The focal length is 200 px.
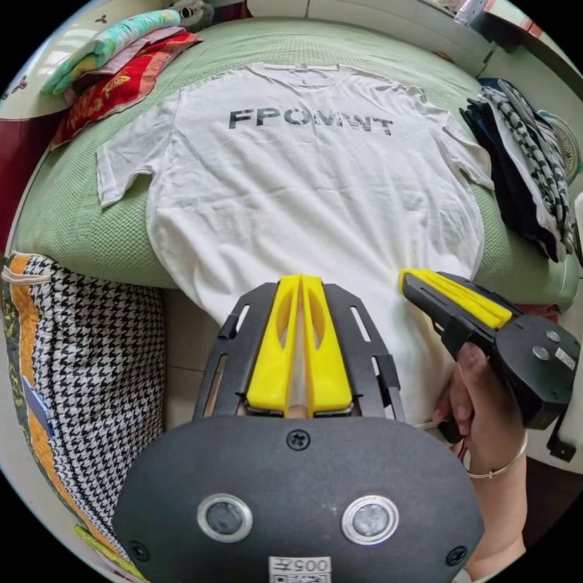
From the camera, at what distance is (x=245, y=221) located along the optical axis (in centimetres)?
24.1

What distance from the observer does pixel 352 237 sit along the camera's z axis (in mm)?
240

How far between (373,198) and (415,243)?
85mm

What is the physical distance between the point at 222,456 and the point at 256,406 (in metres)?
0.023

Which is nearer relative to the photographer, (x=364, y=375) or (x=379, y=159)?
(x=364, y=375)

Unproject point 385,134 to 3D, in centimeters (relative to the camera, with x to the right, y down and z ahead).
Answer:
(15.9, -27.3, 25.5)

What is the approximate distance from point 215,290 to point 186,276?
0.050m

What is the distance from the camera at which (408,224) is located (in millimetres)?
237

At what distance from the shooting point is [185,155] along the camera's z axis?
0.243 meters

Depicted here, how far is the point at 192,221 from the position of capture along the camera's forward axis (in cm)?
23.4

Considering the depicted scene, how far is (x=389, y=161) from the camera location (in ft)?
0.812

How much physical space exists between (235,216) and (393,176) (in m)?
0.238

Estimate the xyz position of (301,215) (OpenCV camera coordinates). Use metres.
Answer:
(0.012, -0.096, 0.242)

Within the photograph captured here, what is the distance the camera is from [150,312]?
53.3cm

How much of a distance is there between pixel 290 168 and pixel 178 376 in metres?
0.744

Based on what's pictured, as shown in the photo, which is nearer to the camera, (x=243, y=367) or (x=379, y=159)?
(x=243, y=367)

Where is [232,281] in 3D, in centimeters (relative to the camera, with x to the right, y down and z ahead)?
(-7.2, -1.1, 23.3)

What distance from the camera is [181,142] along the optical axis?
0.244 meters

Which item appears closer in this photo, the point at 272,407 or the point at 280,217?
the point at 272,407

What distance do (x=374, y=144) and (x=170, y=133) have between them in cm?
35.2

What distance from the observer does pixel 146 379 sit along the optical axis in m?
0.512
